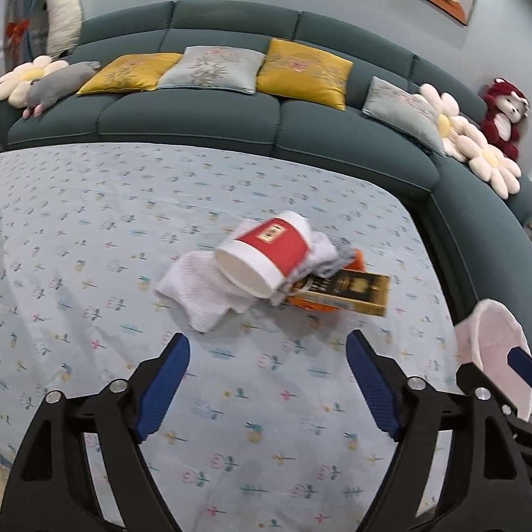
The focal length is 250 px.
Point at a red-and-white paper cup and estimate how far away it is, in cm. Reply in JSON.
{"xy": [257, 261], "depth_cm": 21.7}
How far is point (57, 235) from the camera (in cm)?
26.8
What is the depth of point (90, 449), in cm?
13.9
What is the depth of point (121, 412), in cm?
6.0
